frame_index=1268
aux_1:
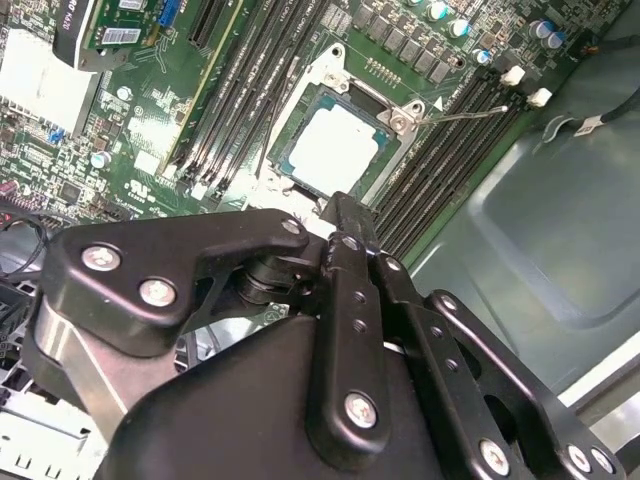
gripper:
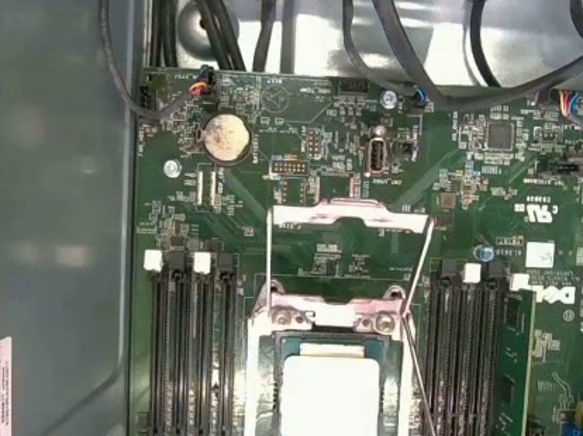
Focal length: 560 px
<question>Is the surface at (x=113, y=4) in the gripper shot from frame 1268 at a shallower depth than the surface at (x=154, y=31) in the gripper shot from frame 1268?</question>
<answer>Yes.</answer>
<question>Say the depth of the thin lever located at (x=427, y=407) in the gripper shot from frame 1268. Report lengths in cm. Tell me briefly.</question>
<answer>Approximately 24.6 cm.</answer>
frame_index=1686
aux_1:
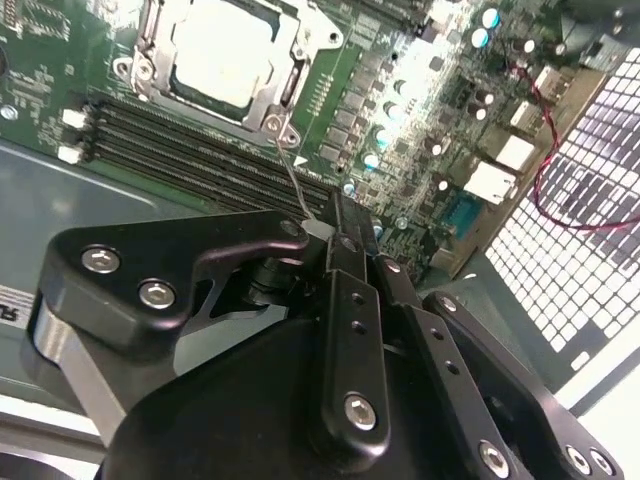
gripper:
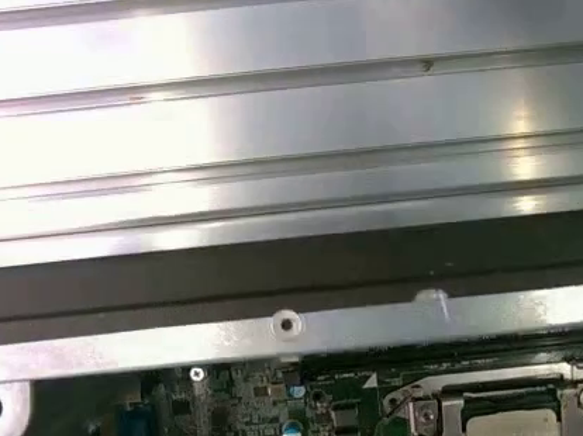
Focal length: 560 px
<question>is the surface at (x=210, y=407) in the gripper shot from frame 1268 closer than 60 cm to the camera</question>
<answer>Yes.</answer>
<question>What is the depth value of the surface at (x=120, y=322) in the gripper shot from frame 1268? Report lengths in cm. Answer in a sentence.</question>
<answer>The depth is 24.5 cm.</answer>
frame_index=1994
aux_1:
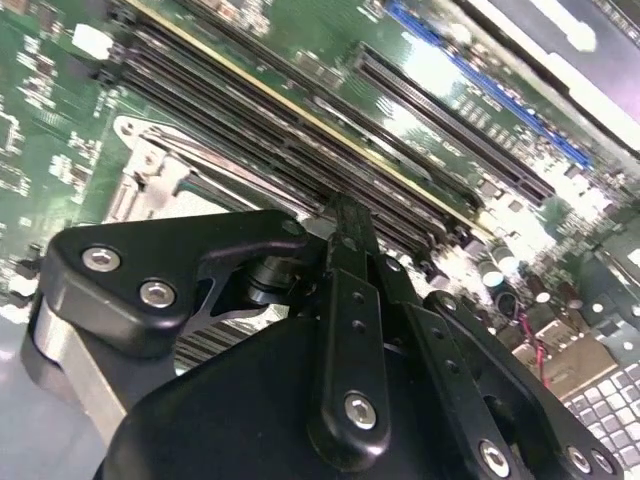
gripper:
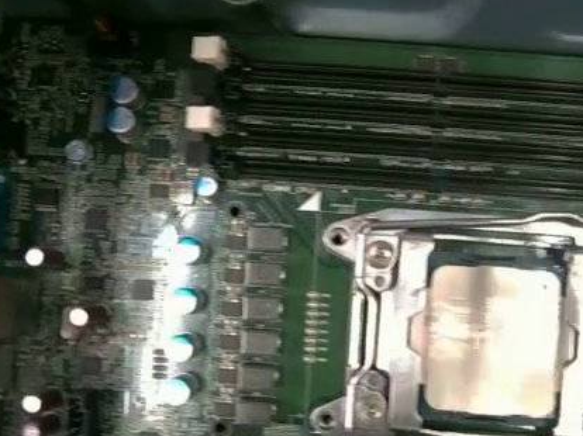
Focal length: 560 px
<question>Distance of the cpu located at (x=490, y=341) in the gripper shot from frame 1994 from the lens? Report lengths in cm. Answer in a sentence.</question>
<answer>I'd say 15.9 cm.</answer>
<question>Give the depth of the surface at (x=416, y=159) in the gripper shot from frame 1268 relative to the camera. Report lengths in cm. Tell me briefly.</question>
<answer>25.4 cm or so.</answer>
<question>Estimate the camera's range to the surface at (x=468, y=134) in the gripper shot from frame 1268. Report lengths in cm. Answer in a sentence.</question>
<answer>It's 25.3 cm away.</answer>
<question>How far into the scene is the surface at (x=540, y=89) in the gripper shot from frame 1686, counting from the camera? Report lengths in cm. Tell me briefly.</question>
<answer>Somewhere near 26.4 cm.</answer>
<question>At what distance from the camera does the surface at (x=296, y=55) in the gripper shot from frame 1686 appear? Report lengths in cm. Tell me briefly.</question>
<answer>Somewhere near 26.8 cm.</answer>
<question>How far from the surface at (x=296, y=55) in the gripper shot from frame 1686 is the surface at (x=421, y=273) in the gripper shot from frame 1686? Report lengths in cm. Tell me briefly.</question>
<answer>Somewhere around 20.2 cm.</answer>
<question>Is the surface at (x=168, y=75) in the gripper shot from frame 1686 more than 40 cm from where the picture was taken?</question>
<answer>No.</answer>
